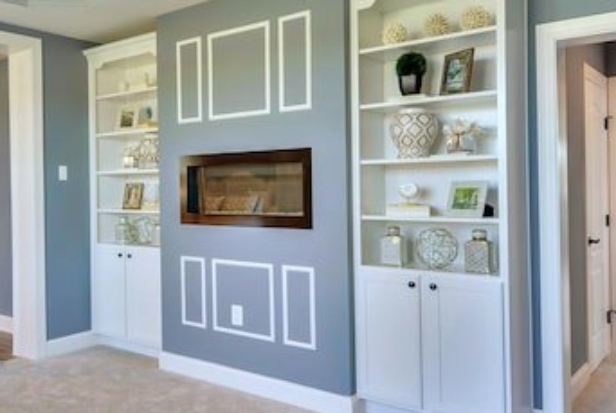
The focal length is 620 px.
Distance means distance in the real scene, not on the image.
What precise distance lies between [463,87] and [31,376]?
3324 mm

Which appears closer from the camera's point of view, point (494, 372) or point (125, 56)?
point (494, 372)

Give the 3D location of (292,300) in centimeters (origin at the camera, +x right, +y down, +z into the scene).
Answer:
(-10, 56, 378)

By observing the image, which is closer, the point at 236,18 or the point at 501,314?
the point at 501,314

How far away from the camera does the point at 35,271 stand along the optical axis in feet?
15.0

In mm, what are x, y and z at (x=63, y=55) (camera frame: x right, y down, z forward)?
(-1959, -1217, 4746)

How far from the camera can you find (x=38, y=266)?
4.57m

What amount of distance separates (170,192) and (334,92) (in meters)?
1.45

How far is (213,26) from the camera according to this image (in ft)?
13.3

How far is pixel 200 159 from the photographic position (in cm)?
413

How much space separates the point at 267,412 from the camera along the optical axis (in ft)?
11.9

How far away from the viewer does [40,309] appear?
15.0 ft

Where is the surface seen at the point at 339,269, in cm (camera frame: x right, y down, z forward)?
(16, 35, 360)

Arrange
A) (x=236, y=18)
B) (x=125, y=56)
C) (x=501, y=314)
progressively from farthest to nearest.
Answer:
(x=125, y=56), (x=236, y=18), (x=501, y=314)

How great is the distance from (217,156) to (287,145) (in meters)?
0.55

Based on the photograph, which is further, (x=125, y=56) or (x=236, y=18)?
(x=125, y=56)

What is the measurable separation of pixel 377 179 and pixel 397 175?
0.51ft

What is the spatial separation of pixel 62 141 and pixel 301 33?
88.4 inches

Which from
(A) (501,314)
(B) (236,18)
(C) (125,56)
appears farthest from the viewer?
(C) (125,56)

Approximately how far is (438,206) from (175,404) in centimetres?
191

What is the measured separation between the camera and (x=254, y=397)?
152 inches

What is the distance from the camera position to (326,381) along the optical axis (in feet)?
12.0

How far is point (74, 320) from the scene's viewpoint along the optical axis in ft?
15.9
